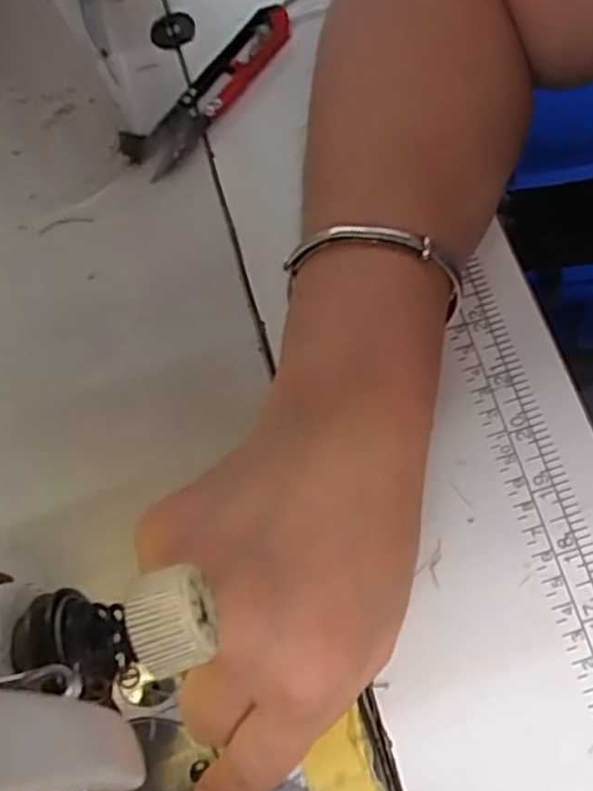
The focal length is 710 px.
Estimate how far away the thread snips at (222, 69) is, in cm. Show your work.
Endpoints: (134, 164), (291, 23)
Real span: about 10.0 cm
Apparent span = sqrt((291 - 134)^2 + (164 - 23)^2) = 211 px
Distance from the camera = focal length * real span / apparent span = 710 * 10.0 / 211 = 33.6 cm
